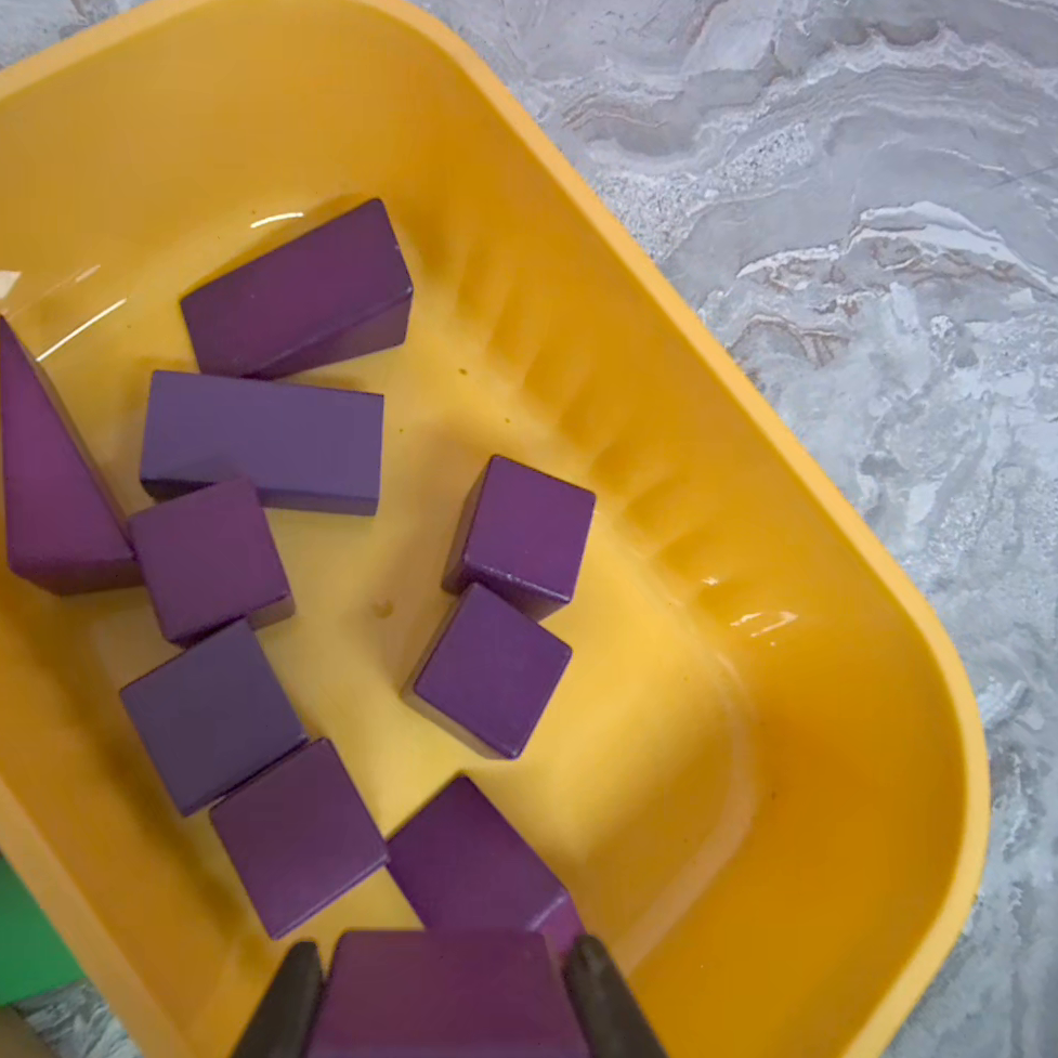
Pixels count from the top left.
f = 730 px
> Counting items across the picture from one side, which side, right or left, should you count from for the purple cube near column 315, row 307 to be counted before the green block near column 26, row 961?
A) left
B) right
B) right
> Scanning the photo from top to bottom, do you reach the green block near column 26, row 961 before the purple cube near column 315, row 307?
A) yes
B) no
B) no
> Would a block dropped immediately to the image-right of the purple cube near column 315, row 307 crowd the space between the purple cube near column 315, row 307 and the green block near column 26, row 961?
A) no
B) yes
A) no
